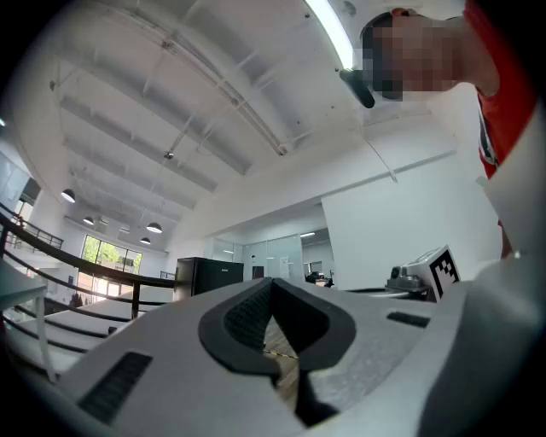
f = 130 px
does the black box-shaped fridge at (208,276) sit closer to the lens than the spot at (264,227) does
Yes.
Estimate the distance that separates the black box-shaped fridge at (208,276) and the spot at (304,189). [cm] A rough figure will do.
Roughly 181 centimeters.
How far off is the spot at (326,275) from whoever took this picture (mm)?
Roughly 5828 millimeters.
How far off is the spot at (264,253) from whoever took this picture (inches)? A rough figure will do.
Roughly 186 inches.
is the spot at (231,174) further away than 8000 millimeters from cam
No.
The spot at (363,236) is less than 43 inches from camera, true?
No.
